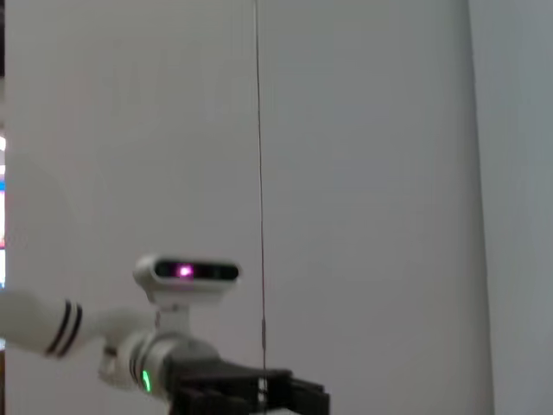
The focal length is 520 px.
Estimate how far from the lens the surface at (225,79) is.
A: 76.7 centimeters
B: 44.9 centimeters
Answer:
A: 76.7 centimeters
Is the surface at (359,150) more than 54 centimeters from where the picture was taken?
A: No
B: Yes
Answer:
B: Yes
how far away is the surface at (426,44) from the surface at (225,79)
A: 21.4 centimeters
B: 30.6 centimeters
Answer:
B: 30.6 centimeters
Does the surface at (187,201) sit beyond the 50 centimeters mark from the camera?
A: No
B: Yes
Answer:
B: Yes
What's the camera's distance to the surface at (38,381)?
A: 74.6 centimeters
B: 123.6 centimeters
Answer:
A: 74.6 centimeters
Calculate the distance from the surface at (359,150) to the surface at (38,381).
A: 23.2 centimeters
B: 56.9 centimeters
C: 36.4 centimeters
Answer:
B: 56.9 centimeters
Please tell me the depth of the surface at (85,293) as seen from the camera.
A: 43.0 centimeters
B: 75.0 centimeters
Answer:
B: 75.0 centimeters
